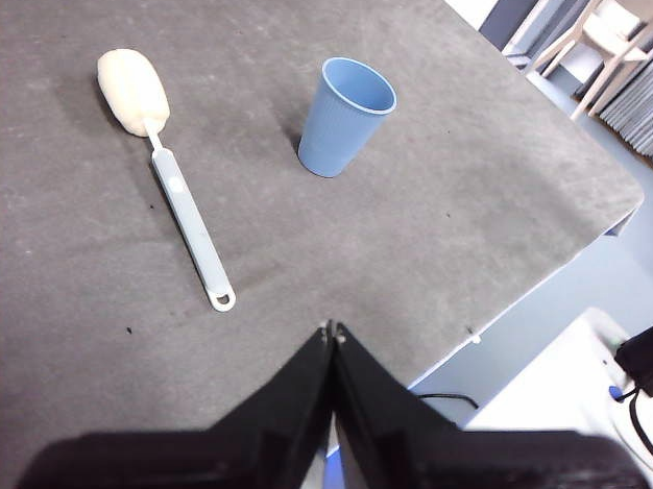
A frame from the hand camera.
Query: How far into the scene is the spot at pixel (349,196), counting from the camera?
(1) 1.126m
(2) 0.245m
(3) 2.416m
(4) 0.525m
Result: 4
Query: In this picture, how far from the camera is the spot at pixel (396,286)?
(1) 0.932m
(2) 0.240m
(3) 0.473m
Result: 3
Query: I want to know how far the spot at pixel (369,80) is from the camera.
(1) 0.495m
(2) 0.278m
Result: 1
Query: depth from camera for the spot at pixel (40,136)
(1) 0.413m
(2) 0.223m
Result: 1
